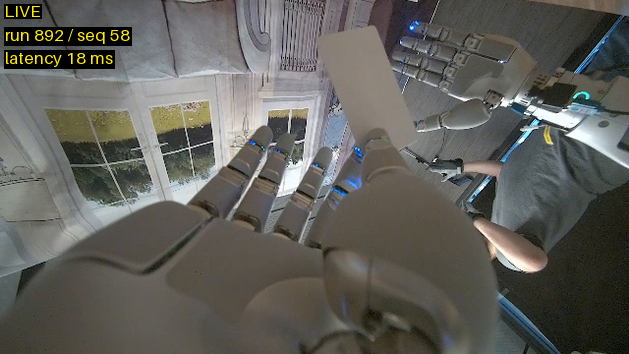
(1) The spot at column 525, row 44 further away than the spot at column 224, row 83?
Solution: Yes
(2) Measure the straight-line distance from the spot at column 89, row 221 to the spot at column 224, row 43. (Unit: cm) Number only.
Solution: 59.5
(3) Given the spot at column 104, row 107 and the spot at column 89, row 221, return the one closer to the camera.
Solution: spot at column 104, row 107
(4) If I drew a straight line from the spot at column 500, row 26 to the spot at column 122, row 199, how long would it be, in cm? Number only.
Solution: 210.7
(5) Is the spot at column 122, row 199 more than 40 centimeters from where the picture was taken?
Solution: Yes
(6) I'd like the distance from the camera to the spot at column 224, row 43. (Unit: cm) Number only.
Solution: 57.8
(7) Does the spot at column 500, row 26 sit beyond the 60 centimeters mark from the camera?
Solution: Yes
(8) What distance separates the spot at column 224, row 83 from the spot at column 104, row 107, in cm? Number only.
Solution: 27.7
